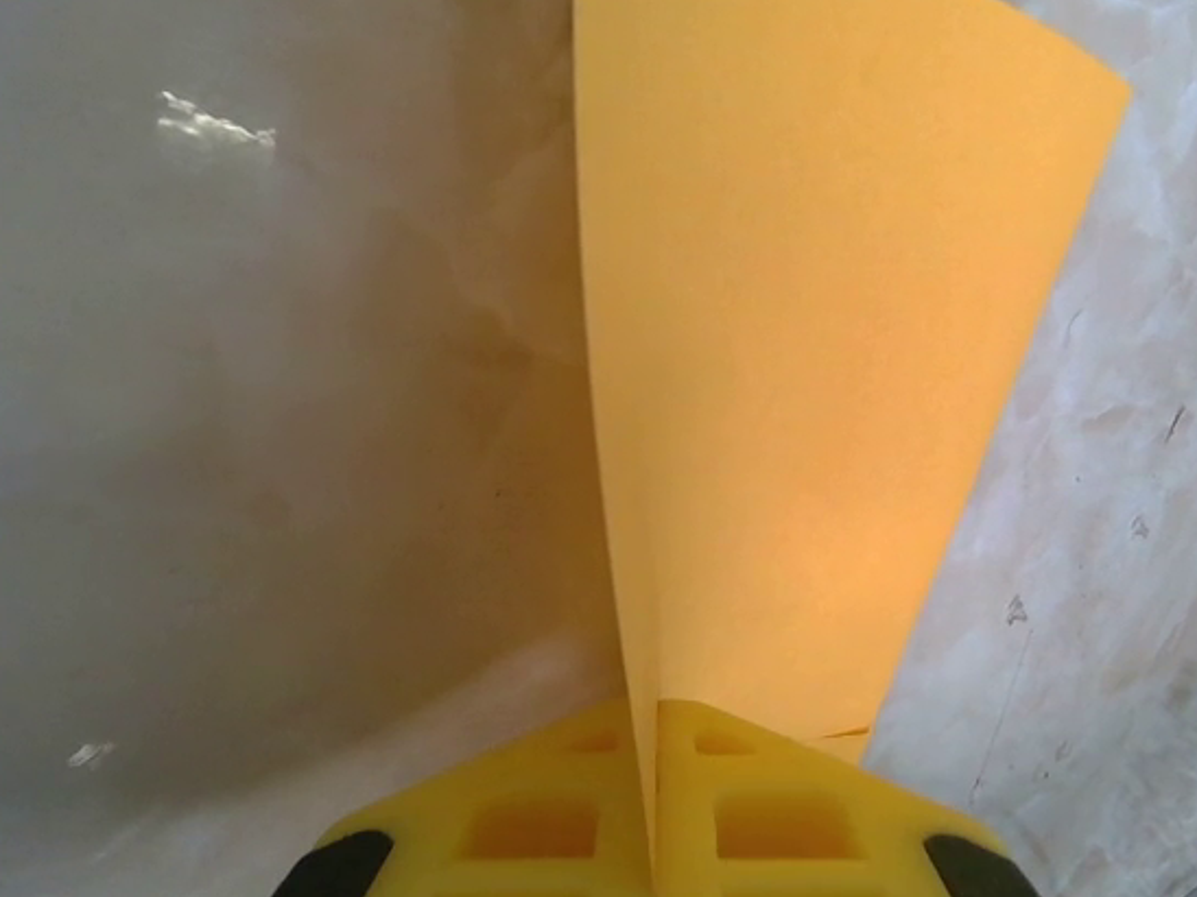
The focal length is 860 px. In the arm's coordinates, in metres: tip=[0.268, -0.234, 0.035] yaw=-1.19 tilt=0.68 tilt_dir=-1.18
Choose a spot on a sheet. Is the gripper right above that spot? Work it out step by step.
Sheet: at (820, 291)
Going straight down, the gripper lands at: (550, 638)
Error right in the image ≈ 0.043 m
Error up in the image ≈ 0.039 m
Image right, in the arm's axes = (cos(yaw), sin(yaw)) = (cos(-1.19), sin(-1.19)) = (0.372, -0.928)
Image up, in the arm's axes = (-sin(yaw), cos(yaw)) = (0.928, 0.372)
Move = error right * image right + error up * image up = 0.043 * (0.372, -0.928) + 0.039 * (0.928, 0.372) = (0.052, -0.025) m
Target = tip + move = (0.268, -0.234) + (0.052, -0.025) = (0.320, -0.259) m
Distance to move = sqrt(0.052^2 + (-0.025)^2) = 0.058 m
Lined up (within 0.02 m)? 0.058 >= 0.02, so no
